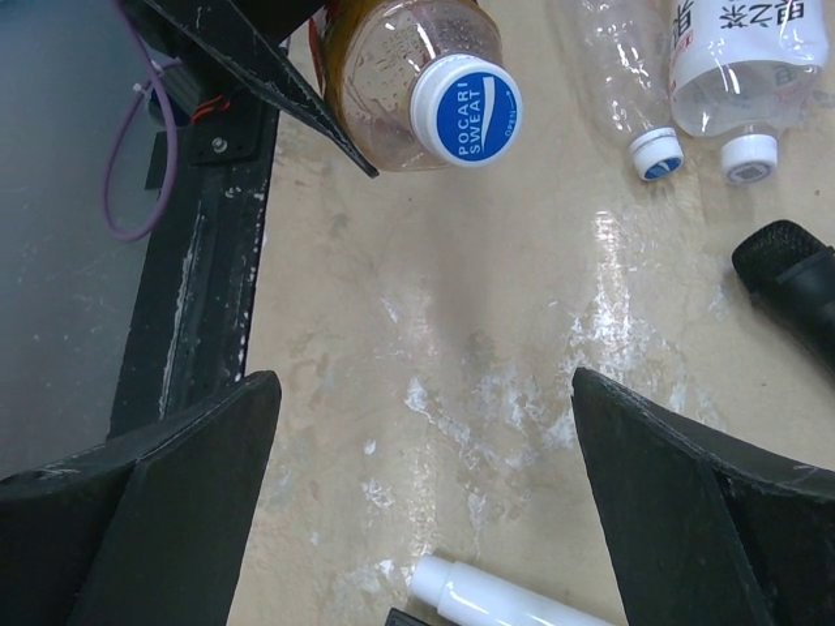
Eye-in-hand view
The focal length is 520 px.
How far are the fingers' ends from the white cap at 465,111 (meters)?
About 0.077 m.
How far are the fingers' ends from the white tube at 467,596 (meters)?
About 0.196 m.
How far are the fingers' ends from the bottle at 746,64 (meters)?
About 0.298 m.
